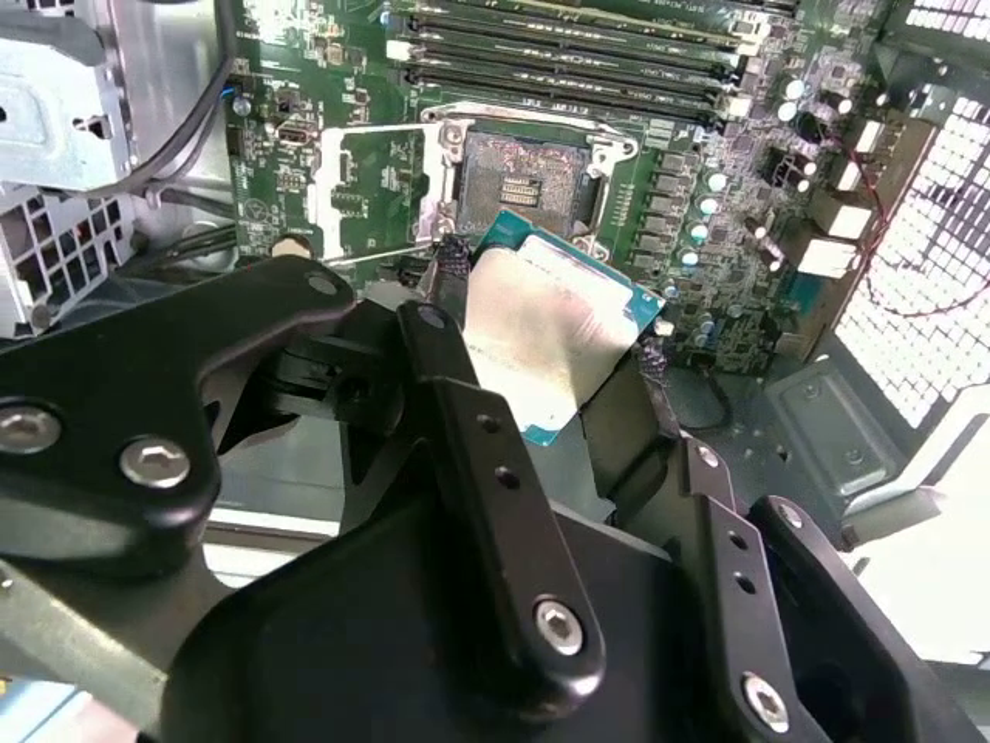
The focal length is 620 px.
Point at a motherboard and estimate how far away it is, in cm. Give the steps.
Position in the image: (672, 135)
Opposite edges: (234, 187), (862, 187)
Apparent size = 862 - 234 = 628 px
Real size ≈ 30.2 cm
Distance from the camera = focal length · real size / apparent size = 620 · 30.2 / 628 = 29.8 cm
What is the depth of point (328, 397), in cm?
10.5
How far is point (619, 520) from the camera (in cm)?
12.5
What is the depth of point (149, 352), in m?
0.073
